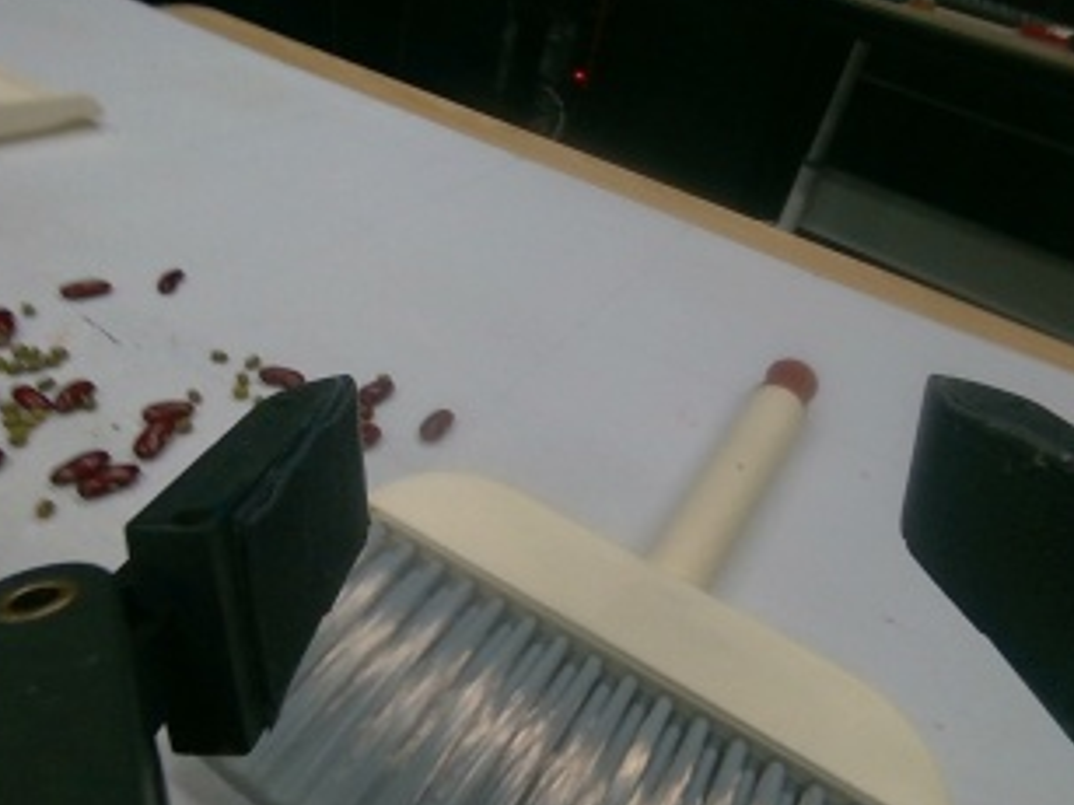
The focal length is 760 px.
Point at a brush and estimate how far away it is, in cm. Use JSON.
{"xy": [533, 680], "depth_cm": 19.1}
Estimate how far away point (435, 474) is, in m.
0.233
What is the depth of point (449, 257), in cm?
36.6
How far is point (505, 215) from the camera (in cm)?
41.6
